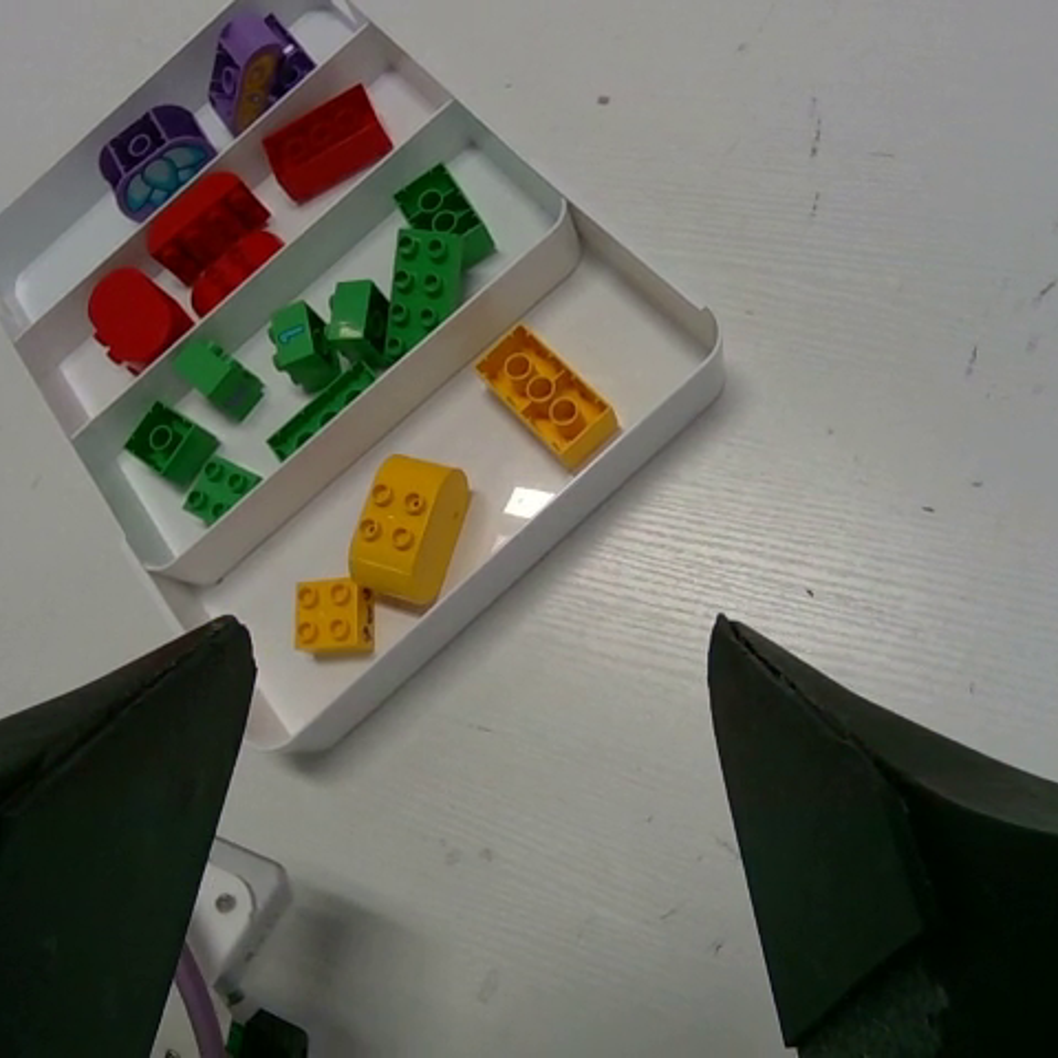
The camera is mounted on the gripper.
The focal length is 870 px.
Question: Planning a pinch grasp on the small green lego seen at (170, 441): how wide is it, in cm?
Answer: Somewhere near 4 cm.

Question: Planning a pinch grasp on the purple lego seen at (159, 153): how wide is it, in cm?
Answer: Somewhere near 4 cm.

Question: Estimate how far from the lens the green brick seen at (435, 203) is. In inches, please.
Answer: It's about 17 in away.

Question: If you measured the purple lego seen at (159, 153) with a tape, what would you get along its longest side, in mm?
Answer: It comes to about 58 mm.

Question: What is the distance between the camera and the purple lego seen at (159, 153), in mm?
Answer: Close to 463 mm.

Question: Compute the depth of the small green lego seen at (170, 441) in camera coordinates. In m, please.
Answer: The camera is 0.44 m from the small green lego seen at (170, 441).

